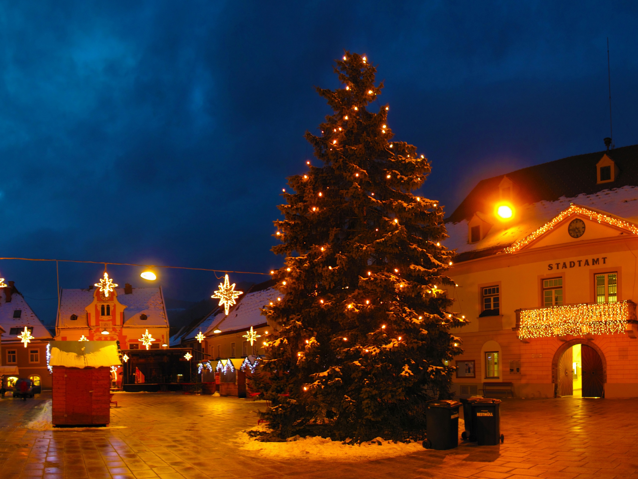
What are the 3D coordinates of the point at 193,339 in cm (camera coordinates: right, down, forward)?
(-1545, 1233, 7156)

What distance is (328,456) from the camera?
12.9 meters

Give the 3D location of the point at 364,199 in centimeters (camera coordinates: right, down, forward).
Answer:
(124, -108, 1579)

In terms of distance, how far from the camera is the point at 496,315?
2897 cm

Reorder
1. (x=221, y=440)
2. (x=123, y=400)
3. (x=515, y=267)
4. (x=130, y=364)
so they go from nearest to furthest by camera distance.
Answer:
(x=221, y=440) → (x=515, y=267) → (x=123, y=400) → (x=130, y=364)

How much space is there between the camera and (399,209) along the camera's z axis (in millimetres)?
15453

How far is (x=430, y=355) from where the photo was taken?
15992mm

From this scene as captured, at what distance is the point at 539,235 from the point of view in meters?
26.8

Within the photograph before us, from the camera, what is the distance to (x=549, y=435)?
47.2 feet

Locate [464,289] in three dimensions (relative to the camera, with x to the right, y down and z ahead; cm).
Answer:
(772, 267, 3089)

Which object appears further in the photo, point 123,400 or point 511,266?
point 123,400

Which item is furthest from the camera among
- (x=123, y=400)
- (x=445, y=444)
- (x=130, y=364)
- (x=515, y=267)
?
(x=130, y=364)

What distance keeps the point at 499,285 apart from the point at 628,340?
6.57 meters

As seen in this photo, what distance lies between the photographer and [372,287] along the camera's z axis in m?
14.8

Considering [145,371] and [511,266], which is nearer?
[511,266]

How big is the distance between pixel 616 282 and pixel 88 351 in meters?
21.0

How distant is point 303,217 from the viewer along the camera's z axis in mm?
16516

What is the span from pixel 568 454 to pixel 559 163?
23.6 metres

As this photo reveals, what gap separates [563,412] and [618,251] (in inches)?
344

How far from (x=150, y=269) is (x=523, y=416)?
13.1 metres

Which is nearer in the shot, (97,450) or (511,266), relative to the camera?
(97,450)

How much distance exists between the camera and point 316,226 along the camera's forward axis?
16.5 metres

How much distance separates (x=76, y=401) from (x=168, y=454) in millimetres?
6853
